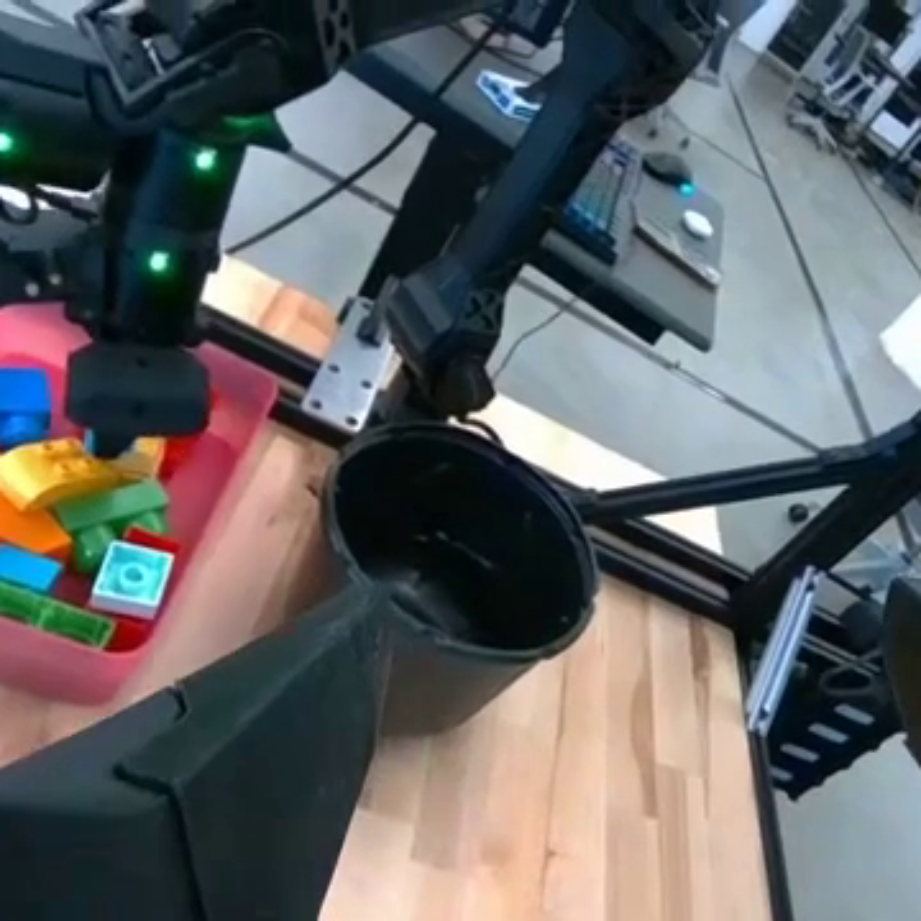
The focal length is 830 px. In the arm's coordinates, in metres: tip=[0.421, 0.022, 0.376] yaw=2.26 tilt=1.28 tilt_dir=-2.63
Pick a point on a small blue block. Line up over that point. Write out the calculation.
Small blue block: pixel (19, 566)
Spot straight below the gripper: below the image
Error right in the image: about -0.147 m
Error up in the image: about 0.231 m
Image right, in the arm's axes = (cos(yaw), sin(yaw)) = (cos(2.26), sin(2.26)) = (-0.636, 0.772)
Image up, in the arm's axes = (-sin(yaw), cos(yaw)) = (-0.772, -0.636)
Move = error right * image right + error up * image up = -0.147 * (-0.636, 0.772) + 0.231 * (-0.772, -0.636) = (-0.085, -0.260) m
Goal = tip + move = (0.421, 0.022) + (-0.085, -0.260) = (0.336, -0.238) m
Length of the move = sqrt((-0.085)^2 + (-0.260)^2) = 0.274 m
Lined up before the move (within 0.02 m)? 0.274 >= 0.02, so no
